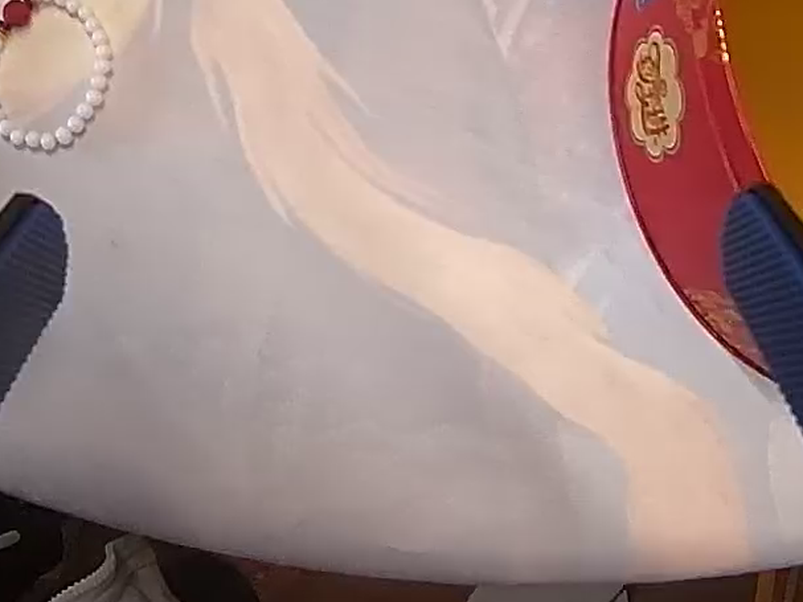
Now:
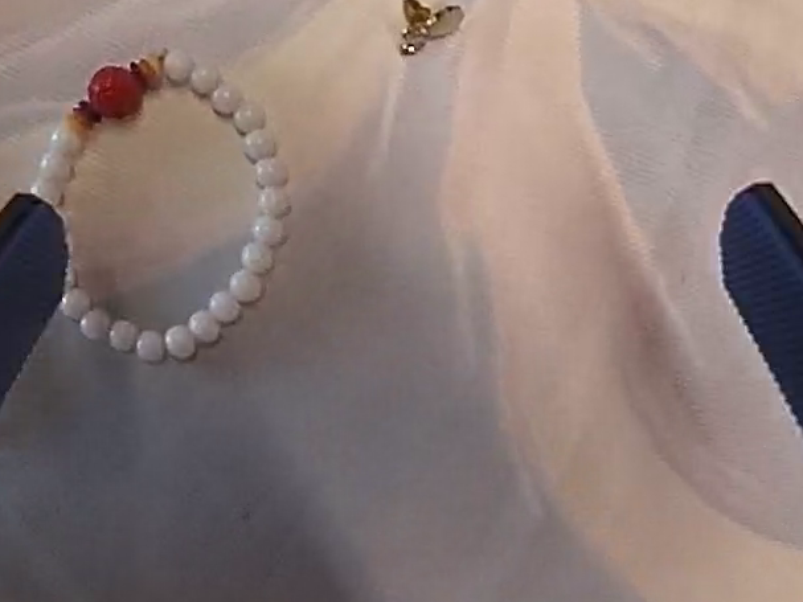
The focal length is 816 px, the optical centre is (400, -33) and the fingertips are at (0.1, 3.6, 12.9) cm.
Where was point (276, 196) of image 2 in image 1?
[105, 49]
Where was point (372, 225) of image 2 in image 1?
[158, 60]
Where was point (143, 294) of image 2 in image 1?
[41, 115]
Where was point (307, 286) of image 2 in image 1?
[127, 96]
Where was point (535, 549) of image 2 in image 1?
[290, 243]
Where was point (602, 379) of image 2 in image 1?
[309, 131]
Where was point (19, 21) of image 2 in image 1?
out of view
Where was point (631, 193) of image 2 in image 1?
[305, 26]
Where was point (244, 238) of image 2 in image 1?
[91, 73]
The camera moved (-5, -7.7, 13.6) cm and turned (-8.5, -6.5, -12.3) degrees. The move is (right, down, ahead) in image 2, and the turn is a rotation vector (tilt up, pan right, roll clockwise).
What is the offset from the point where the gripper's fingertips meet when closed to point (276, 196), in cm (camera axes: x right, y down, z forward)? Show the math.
Same point in image 1: (105, 49)
Lens distortion: small
Corrected for the turn = (105, 49) rotated by (8.5, 6.5, 12.3) degrees = (208, -125)
Shift in y = -125 - 196 = -321 px
Pixels from centre = -125 - (-33) = -92 px
Depth = (focal length * move down - pixels from centre * move ahead) / shift = (816 * (-7.7) - (-92) * 13.6) / (-321) = (-6283.2 - (-1251.2)) / (-321) = -5032 / (-321) = 15.7 cm
Right of the camera ≈ -2.5 cm
Down from the camera ≈ 4.6 cm
From the fingertips = (right, down, depth) - fingertips = (-2.5, 4.6, 15.7) - (0.1, 3.6, 12.9) = (-2.6, 1.0, 2.8) cm
Would closing now pinch that exact spot? no
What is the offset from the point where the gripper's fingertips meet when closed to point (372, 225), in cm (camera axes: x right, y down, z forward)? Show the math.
Same point in image 1: (158, 60)
Lens distortion: small
Corrected for the turn = (158, 60) rotated by (8.5, 6.5, 12.3) degrees = (255, -104)
Shift in y = -104 - 225 = -329 px
Pixels from centre = -104 - (-33) = -71 px
Depth = (focal length * move down - pixels from centre * move ahead) / shift = (816 * (-7.7) - (-71) * 13.6) / (-329) = (-6283.2 - (-965.6)) / (-329) = -5317.6 / (-329) = 16.2 cm
Right of the camera ≈ -0.6 cm
Down from the camera ≈ 5.3 cm
From the fingertips = (right, down, depth) - fingertips = (-0.6, 5.3, 16.2) - (0.1, 3.6, 12.9) = (-0.7, 1.7, 3.3) cm
Would closing now pinch that exact spot? no
